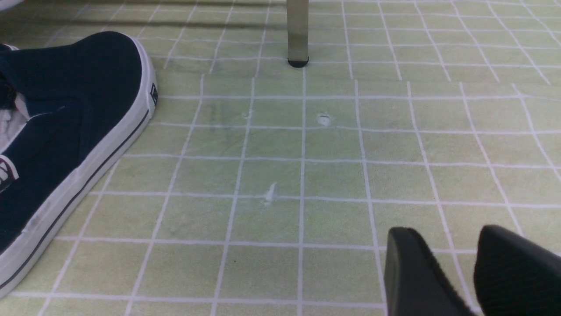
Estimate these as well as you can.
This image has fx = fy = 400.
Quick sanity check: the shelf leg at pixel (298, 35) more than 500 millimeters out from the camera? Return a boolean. false
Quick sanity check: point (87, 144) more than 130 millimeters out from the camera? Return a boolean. true
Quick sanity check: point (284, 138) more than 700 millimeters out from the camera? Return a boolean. false
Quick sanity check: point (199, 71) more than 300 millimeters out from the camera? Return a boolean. true
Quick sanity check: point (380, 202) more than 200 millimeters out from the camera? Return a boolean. true
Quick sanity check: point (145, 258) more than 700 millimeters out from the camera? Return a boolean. false
